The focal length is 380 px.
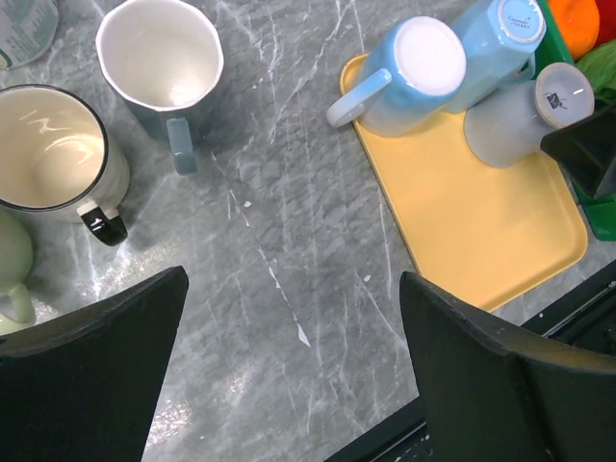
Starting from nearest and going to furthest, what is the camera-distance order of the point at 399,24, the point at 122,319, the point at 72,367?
the point at 72,367 < the point at 122,319 < the point at 399,24

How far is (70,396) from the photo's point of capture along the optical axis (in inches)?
3.10

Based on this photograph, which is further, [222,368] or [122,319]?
[222,368]

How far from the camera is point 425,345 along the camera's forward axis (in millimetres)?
115

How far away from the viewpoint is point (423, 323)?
0.118 meters

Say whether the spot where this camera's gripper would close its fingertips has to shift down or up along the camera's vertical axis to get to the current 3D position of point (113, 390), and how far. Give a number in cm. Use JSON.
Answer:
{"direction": "down", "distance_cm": 2.2}

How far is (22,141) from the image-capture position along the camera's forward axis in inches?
11.52

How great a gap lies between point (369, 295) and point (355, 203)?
0.316ft

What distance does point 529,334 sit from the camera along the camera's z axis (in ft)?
0.282

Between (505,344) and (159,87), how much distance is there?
284mm

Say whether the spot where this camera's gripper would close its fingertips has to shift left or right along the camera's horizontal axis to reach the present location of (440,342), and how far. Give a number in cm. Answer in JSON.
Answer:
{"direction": "right", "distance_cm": 4.3}

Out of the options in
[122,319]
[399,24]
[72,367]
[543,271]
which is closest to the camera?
[72,367]

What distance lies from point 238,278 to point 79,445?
27.6 cm

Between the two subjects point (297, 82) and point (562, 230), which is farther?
point (562, 230)

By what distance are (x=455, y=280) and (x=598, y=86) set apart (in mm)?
255

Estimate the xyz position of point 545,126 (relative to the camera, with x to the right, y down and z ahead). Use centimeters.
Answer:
(22.7, -10.2, 35.5)

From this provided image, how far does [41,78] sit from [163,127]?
0.523 feet

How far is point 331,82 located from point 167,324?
34.1 centimetres

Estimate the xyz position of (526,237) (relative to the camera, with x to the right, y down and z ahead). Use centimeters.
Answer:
(25.6, 0.4, 43.4)

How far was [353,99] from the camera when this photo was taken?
337 mm

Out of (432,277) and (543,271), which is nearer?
(432,277)

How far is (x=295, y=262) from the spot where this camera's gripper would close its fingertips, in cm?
22.4

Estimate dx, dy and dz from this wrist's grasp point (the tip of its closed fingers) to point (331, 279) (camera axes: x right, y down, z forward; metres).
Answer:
(0.031, 0.029, 0.230)

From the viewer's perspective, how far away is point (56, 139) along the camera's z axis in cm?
32.2

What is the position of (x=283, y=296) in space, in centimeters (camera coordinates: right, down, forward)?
(-2.3, 6.2, 36.7)

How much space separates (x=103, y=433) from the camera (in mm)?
91

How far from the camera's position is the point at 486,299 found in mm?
414
